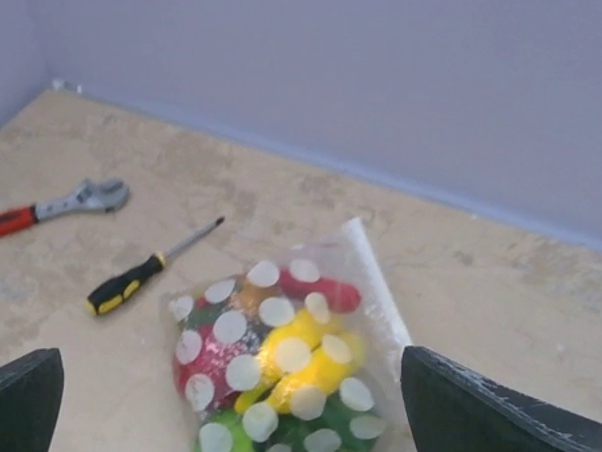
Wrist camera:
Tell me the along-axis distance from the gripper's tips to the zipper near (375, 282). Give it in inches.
11.5 in.
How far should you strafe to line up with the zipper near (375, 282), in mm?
142 mm to the right.
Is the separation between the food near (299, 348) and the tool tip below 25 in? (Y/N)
Y.
